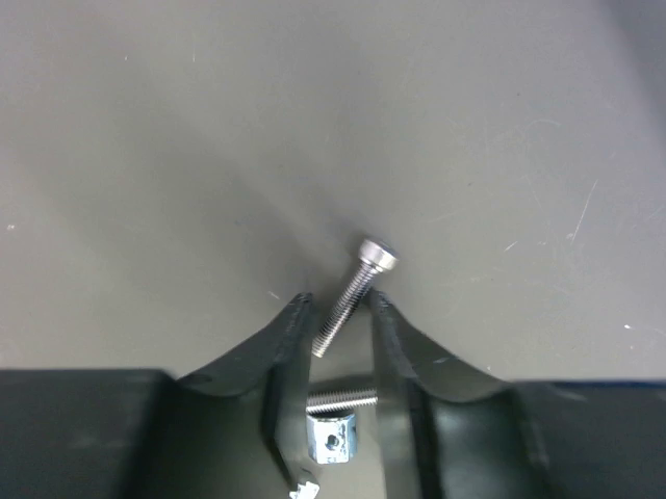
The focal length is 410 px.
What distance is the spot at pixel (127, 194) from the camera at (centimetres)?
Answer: About 14.3 centimetres
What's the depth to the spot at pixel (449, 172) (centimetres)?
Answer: About 14.1 centimetres
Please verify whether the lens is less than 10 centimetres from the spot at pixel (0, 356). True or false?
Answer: False
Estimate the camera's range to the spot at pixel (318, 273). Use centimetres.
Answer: About 14.9 centimetres
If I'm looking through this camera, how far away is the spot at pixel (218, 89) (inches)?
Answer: About 5.4 inches
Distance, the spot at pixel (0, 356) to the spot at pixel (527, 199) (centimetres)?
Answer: About 20.7 centimetres
